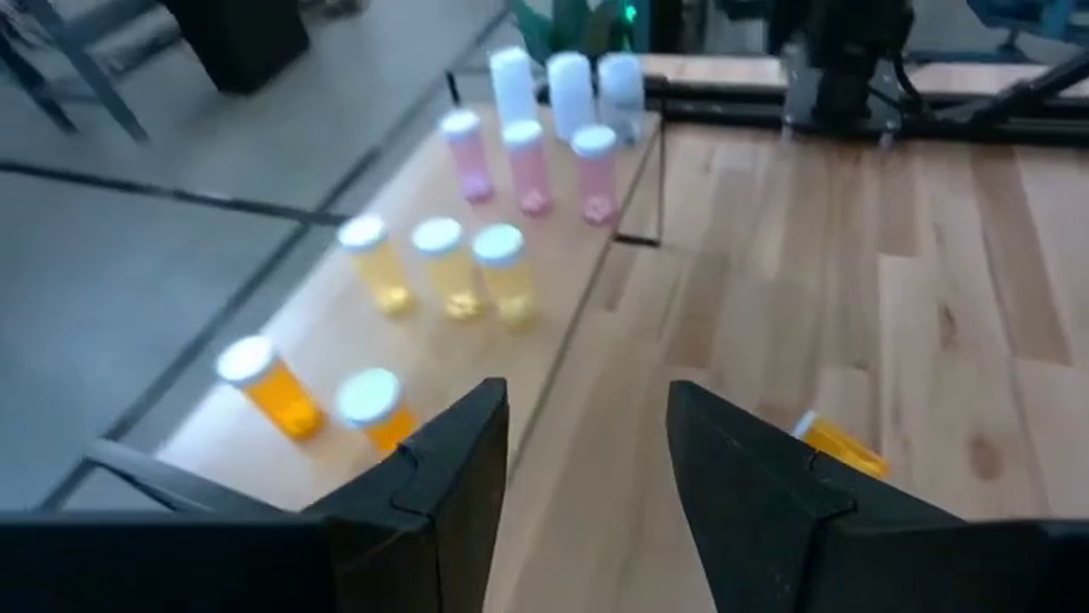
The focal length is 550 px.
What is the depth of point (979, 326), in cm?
45.2
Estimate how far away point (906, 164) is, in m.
0.60
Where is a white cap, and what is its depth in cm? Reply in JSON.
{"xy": [368, 397], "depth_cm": 23.2}
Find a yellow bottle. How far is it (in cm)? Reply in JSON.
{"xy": [250, 366], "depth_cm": 25.2}
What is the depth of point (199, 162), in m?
2.52
